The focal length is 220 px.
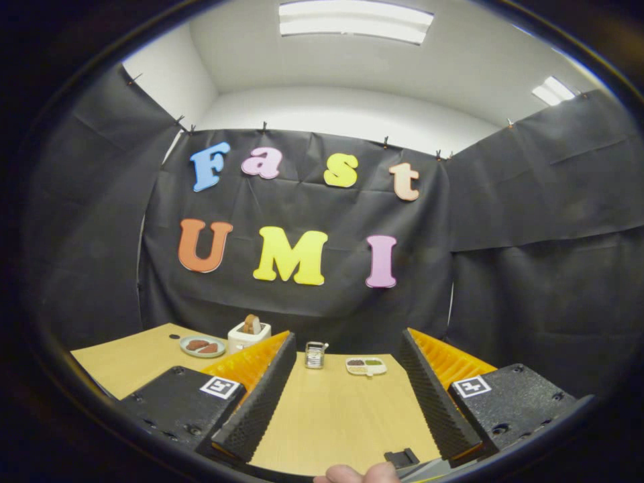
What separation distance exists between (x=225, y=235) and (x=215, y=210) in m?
0.20

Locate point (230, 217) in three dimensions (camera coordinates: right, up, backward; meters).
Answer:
(-0.505, 0.151, -1.131)

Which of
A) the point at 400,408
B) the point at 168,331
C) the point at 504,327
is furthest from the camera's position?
the point at 168,331

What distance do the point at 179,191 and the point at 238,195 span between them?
480 mm

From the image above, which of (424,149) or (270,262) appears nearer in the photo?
(270,262)

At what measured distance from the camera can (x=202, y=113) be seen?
1551mm

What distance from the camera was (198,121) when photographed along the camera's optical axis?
1.52m

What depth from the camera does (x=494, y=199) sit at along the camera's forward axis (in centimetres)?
80.1

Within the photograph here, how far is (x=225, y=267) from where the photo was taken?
1.05 metres

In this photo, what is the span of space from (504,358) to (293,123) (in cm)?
207.1

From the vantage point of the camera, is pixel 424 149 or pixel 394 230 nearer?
pixel 394 230

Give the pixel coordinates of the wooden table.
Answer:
[341, 416]

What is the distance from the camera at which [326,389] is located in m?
0.55

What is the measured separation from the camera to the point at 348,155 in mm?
1237

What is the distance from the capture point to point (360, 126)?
4.669 ft

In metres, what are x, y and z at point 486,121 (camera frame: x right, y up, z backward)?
(1.768, 1.606, -1.564)

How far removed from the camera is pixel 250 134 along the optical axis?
4.296 feet

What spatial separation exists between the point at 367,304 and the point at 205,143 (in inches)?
64.03
